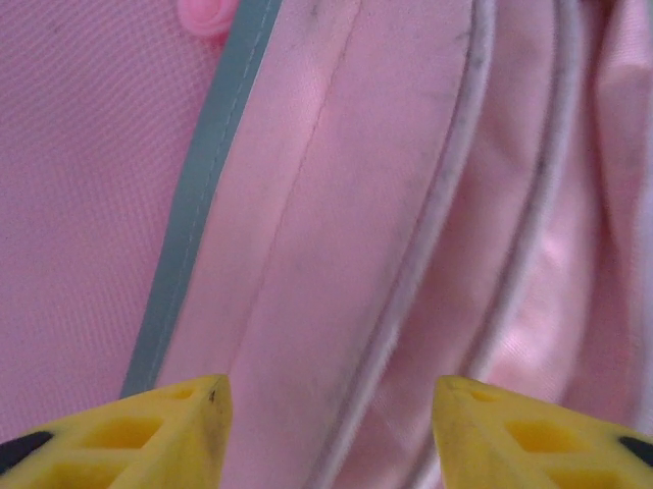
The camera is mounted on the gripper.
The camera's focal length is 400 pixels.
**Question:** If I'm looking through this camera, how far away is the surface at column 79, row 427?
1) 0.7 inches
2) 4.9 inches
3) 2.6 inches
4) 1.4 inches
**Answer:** 3

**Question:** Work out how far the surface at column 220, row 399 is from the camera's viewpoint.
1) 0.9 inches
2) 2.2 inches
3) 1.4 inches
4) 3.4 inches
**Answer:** 4

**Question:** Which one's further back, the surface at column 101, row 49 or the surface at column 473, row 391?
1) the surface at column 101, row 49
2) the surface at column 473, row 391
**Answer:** 1

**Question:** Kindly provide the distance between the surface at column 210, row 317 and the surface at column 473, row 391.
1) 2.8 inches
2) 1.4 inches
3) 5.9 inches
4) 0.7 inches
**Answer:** 1

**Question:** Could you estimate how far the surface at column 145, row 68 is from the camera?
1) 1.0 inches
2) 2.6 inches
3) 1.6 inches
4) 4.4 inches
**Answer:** 4

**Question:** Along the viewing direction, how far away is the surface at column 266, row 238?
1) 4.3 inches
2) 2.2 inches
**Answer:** 1

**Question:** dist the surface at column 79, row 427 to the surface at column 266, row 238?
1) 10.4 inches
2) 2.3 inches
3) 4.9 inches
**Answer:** 2

